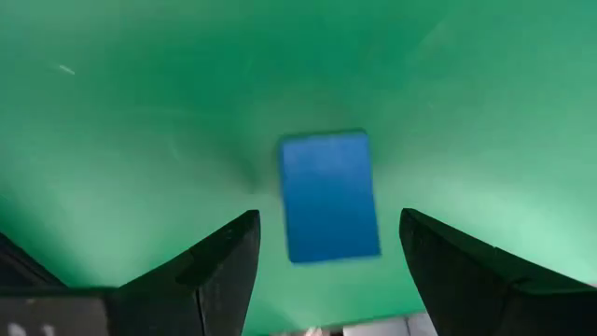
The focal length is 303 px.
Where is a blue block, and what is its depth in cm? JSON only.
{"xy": [328, 195], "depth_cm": 9.5}
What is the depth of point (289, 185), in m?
0.10
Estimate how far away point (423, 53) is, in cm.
9.0
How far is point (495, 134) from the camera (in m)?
0.11
